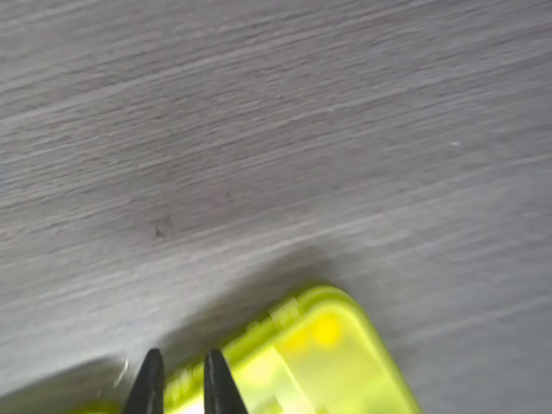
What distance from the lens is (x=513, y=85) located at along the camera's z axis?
16.2 cm

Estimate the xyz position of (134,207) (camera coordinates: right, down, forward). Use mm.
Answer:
(-59, 0, 127)

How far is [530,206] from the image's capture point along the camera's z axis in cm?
17.0

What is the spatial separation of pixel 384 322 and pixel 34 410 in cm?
15.5

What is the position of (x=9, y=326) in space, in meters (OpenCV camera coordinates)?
(-0.112, 0.048, 0.120)

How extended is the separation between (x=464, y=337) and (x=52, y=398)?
0.590ft

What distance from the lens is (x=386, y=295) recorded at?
160 millimetres

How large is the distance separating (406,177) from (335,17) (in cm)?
6.9

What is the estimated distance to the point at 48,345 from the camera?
12.5 centimetres

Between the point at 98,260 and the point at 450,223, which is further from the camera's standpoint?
the point at 450,223

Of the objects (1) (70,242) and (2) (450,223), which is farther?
(2) (450,223)

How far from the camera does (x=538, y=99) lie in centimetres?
16.6

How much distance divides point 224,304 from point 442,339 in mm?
96

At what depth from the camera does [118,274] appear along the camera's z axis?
0.423 feet

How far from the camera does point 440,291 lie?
0.543ft

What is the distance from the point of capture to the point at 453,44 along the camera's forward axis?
6.04 inches

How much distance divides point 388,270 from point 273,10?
0.371 ft

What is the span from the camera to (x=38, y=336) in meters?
0.123

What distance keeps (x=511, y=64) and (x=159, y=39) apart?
14.8cm

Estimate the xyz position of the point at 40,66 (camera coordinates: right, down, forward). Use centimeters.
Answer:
(-9.5, -5.3, 11.0)
